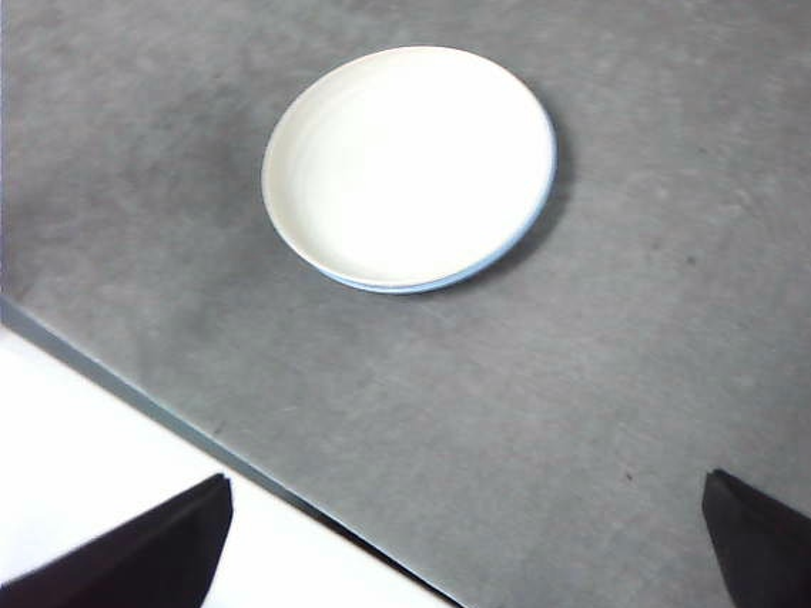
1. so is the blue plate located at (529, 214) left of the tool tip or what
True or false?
false
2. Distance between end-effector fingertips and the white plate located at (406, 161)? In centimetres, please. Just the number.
39.3
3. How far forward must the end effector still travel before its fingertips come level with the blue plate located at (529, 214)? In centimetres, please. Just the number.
31.8
